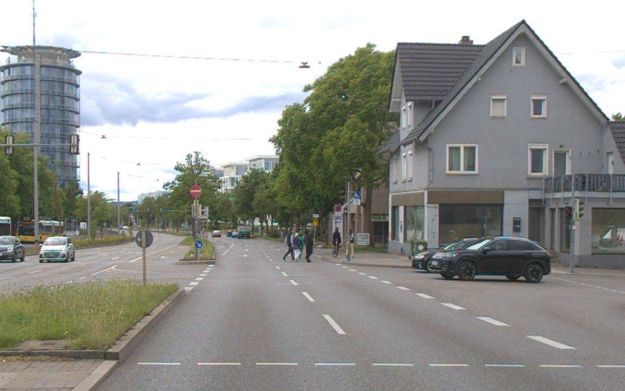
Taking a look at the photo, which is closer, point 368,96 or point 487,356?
point 487,356

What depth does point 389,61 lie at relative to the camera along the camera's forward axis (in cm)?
6211

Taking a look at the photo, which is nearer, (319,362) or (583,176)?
(319,362)

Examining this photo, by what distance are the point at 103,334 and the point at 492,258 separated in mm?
21788

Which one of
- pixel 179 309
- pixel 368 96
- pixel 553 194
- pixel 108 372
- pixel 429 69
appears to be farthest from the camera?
pixel 368 96

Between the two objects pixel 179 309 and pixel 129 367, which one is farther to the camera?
pixel 179 309

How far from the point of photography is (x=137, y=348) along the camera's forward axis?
10.7 meters

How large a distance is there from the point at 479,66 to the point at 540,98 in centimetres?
370

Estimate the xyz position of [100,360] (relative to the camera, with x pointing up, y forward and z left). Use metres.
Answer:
(-1.81, 9.42, 2.45)

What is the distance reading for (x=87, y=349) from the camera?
9.61m

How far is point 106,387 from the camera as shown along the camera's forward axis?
807 centimetres

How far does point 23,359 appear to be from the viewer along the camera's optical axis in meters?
9.39

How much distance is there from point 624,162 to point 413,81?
478 inches

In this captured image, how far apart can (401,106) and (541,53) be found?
31.8 feet

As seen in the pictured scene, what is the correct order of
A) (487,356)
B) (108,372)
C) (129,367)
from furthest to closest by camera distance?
(487,356) > (129,367) > (108,372)

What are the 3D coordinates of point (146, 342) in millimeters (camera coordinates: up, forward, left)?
(-1949, 11424, 2309)

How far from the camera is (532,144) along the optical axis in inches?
1763

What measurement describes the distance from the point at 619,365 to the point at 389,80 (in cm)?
5194

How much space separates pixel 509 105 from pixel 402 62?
7174 millimetres

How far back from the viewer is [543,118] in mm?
44871

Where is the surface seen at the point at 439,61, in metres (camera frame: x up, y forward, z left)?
(7.43, 49.14, -7.40)

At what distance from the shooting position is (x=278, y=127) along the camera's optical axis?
6434 cm

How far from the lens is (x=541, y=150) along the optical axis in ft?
147
